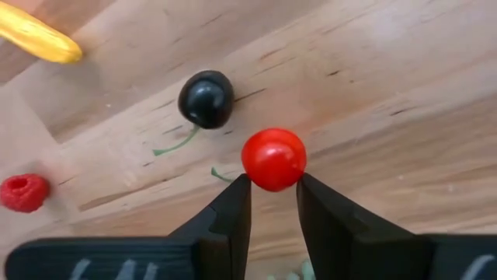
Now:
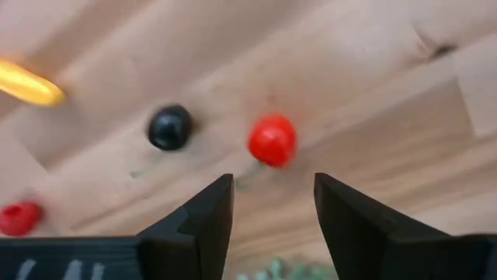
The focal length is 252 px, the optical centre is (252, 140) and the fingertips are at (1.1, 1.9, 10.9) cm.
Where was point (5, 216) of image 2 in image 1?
[8, 189]
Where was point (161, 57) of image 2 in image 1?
[202, 13]
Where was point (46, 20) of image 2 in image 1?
out of view
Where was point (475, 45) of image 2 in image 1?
out of view
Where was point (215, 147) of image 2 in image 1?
[255, 128]
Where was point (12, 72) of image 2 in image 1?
[24, 21]
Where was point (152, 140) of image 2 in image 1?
[185, 112]
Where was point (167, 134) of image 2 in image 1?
[202, 106]
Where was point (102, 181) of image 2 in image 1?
[119, 157]
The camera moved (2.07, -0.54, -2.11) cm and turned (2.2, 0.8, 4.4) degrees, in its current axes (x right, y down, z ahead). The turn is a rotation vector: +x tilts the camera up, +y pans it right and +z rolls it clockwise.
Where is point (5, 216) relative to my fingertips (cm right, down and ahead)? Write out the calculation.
Match in image 1: (8, 189)
Lens distortion: small
Corrected for the turn = (8, 189) rotated by (-2.2, -0.8, -4.4) degrees = (4, 219)
Disparity in y = 219 - 216 = 3 px, too small to triangulate
Depth ~ 17.3 cm
Right of the camera ~ -17.2 cm
Down from the camera ~ 5.3 cm
From the fingertips = (right, down, depth) - fingertips = (-17.2, 5.3, 17.3) - (1.1, 1.9, 10.9) = (-18.3, 3.4, 6.4) cm
Between the fingers? no
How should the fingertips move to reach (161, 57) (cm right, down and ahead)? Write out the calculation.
Match in image 1: (202, 13)
Lens distortion: small
Corrected for the turn = (202, 13) rotated by (-2.2, -0.8, -4.4) degrees = (190, 29)
Disparity in x = 190 - 161 = 29 px
Pixels from centre = 190 - 252 = -62 px
Depth = (focal length * move right - pixels from centre * move ahead) / disparity = (252 * 2.07 - (-62) * (-2.11)) / 29 = (521.64 - 130.82) / 29 = 390.82 / 29 = 13.5 cm
Right of the camera = (x - centre x) * depth / focal length = (161 - 252) * 13.5 / 252 = -4.9 cm
Down from the camera = (y - centre y) * depth / focal length = (57 - 140) * 13.5 / 252 = -4.4 cm
From the fingertips = (right, down, depth) - fingertips = (-4.9, -4.4, 13.5) - (1.1, 1.9, 10.9) = (-6.0, -6.3, 2.6) cm
Between the fingers? no
